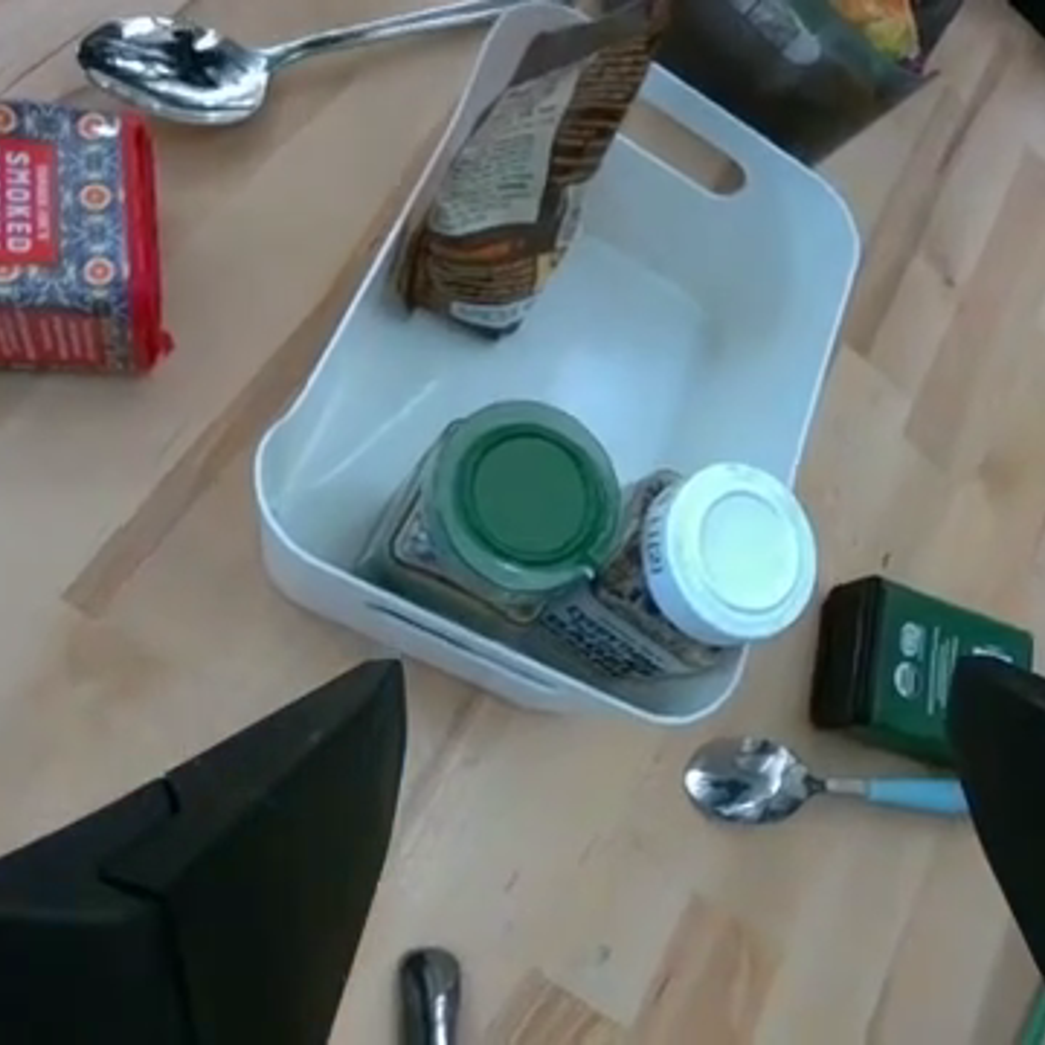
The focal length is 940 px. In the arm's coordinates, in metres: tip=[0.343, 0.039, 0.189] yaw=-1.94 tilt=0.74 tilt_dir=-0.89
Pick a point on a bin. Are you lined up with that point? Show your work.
Bin: pixel (663, 326)
Spot straight below the gripper: (358, 759)
Gap right in the picture ≈ 0.108 m
Gap up in the picture ≈ 0.167 m
Picture right, in the arm's axes = (cos(yaw), sin(yaw)) = (cos(-1.94), sin(-1.94)) = (-0.361, -0.933)
Picture up, in the arm's axes = (-sin(yaw), cos(yaw)) = (0.933, -0.361)
Move = gap right × picture right + gap up × picture up = 0.108 × (-0.361, -0.933) + 0.167 × (0.933, -0.361) = (0.117, -0.161) m
New position = tip + move = (0.343, 0.039) + (0.117, -0.161) = (0.460, -0.122) m
Distance to move = √(0.117² + (-0.161)²) = 0.199 m
Lined up (within 0.02 m)? 0.199 ≥ 0.02, so no
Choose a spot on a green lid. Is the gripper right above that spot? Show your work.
Green lid: pixel (526, 486)
Spot straight below the gripper: (358, 759)
Gap right in the picture ≈ 0.013 m
Gap up in the picture ≈ 0.055 m
Picture right, in the arm's axes = (cos(yaw), sin(yaw)) = (cos(-1.94), sin(-1.94)) = (-0.361, -0.933)
Picture up, in the arm's axes = (-sin(yaw), cos(yaw)) = (0.933, -0.361)
Move = gap right × picture right + gap up × picture up = 0.013 × (-0.361, -0.933) + 0.055 × (0.933, -0.361) = (0.047, -0.032) m
New position = tip + move = (0.343, 0.039) + (0.047, -0.032) = (0.390, 0.007) m
Distance to move = √(0.047² + (-0.032)²) = 0.057 m
Lined up (within 0.02 m)? 0.057 ≥ 0.02, so no
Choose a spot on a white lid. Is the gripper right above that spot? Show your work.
White lid: pixel (730, 552)
Spot straight below the gripper: (358, 759)
Gap right in the picture ≈ 0.065 m
Gap up in the picture ≈ 0.046 m
Picture right, in the arm's axes = (cos(yaw), sin(yaw)) = (cos(-1.94), sin(-1.94)) = (-0.361, -0.933)
Picture up, in the arm's axes = (-sin(yaw), cos(yaw)) = (0.933, -0.361)
Move = gap right × picture right + gap up × picture up = 0.065 × (-0.361, -0.933) + 0.046 × (0.933, -0.361) = (0.019, -0.077) m
New position = tip + move = (0.343, 0.039) + (0.019, -0.077) = (0.362, -0.038) m
Distance to move = √(0.019² + (-0.077)²) = 0.079 m
Lined up (within 0.02 m)? 0.079 ≥ 0.02, so no
